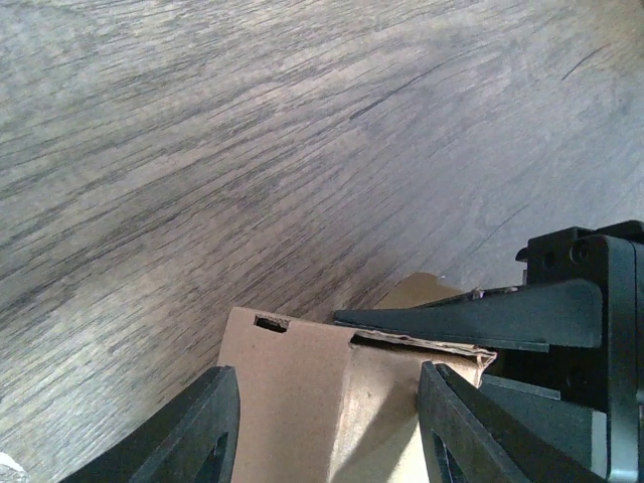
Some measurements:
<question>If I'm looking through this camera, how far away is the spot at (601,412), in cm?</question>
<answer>10.8 cm</answer>
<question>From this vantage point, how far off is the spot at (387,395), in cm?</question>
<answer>9.7 cm</answer>
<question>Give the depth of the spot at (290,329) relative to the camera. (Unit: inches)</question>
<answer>4.4 in</answer>
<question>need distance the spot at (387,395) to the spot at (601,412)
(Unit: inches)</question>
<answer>2.5 in</answer>
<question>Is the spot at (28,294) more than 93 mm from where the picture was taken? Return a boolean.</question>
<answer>true</answer>
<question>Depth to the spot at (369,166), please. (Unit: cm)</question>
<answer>20.1 cm</answer>
